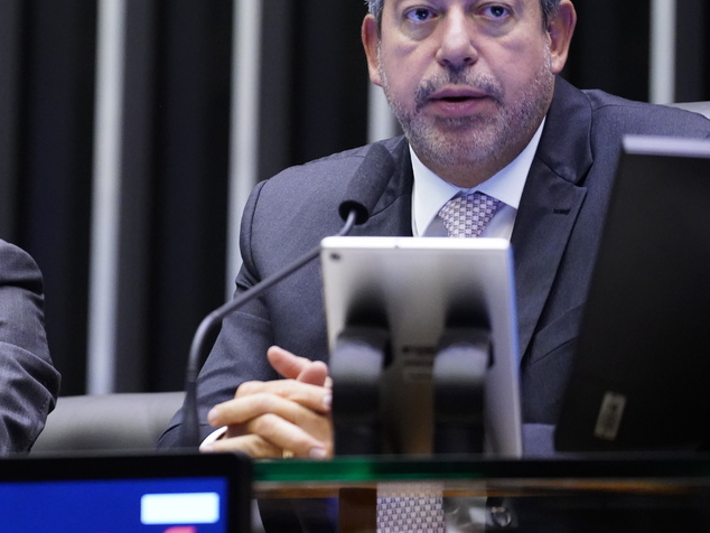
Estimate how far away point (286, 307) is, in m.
3.569
